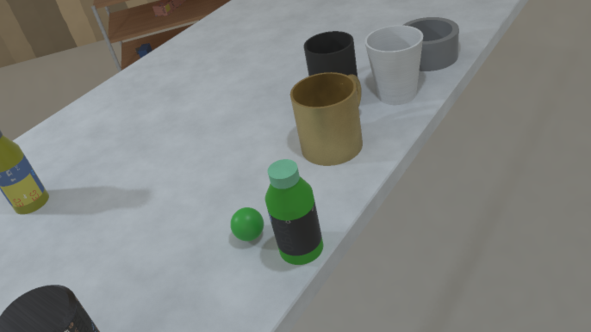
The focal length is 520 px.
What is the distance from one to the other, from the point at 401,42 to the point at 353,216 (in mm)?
302

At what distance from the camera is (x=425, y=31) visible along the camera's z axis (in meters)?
0.873

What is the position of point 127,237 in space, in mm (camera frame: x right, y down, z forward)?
(-206, 88, 647)

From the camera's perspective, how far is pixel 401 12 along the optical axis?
39.68 inches

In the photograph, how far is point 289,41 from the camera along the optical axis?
0.992m

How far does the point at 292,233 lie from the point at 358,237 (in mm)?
1291

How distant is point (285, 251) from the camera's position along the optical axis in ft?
1.841

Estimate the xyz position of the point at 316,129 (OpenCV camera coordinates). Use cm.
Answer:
(2.7, -4.6, 65.3)

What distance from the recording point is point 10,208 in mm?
733

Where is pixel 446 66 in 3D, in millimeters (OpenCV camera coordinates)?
(240, -158, 825)

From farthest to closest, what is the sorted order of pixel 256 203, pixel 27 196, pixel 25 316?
pixel 27 196 > pixel 256 203 > pixel 25 316

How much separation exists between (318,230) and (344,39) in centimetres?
34.3

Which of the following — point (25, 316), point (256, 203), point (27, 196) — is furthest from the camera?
point (27, 196)

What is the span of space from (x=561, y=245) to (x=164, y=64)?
1.323 meters

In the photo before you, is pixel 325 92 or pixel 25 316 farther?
pixel 325 92

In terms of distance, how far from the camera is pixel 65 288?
1.429ft

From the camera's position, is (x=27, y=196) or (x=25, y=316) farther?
(x=27, y=196)

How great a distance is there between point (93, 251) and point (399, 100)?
46.1cm

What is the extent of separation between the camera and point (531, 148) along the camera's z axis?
1995mm

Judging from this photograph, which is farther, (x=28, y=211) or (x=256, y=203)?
(x=28, y=211)

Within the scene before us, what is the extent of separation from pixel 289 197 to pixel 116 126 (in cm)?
45.6

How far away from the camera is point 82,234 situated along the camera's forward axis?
666mm

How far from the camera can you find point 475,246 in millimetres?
1686
